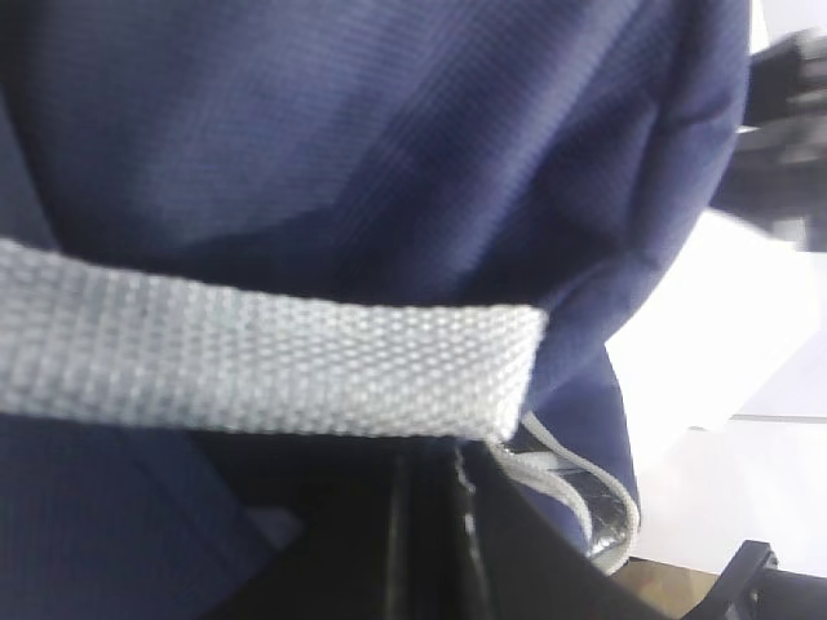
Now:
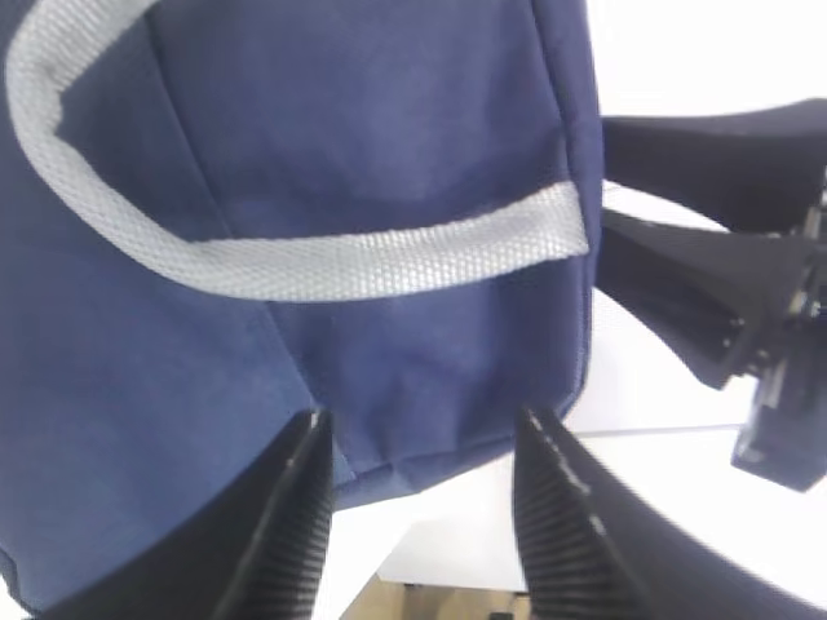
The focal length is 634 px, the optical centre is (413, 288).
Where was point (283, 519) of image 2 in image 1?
on the gripper
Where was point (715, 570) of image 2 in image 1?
on the gripper
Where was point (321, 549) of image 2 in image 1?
on the gripper
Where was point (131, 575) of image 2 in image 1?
on the gripper
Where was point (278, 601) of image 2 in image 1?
on the gripper
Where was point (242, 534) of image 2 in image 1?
on the gripper
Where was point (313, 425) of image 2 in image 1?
on the gripper
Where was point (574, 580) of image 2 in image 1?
on the gripper
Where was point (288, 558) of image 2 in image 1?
on the gripper
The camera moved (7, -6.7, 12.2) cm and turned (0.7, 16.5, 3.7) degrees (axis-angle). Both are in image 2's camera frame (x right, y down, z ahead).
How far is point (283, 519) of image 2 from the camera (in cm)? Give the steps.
Match in image 1: it moves with the camera, so can't triangulate
Estimated depth ≈ 8.3 cm
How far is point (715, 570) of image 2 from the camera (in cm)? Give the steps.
Match in image 1: it moves with the camera, so can't triangulate
Estimated depth ≈ 7.0 cm
